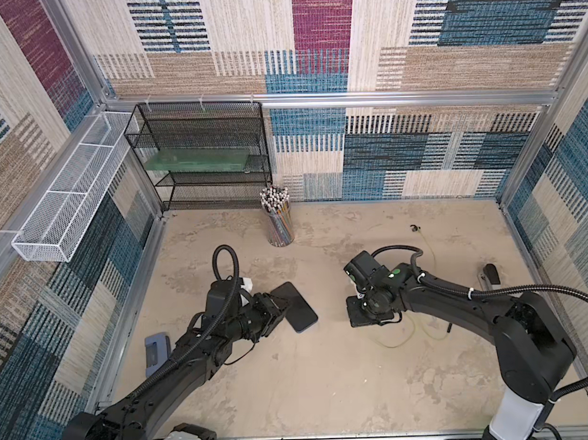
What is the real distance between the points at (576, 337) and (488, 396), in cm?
32.3
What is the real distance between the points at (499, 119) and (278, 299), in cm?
81.0
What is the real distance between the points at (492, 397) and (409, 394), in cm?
19.0
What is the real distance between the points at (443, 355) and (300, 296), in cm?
39.6
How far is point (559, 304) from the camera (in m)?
1.01
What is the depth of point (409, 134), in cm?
107.9
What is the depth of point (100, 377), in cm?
92.7
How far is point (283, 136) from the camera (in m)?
1.08
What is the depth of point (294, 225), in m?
1.18
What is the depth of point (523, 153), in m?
1.10
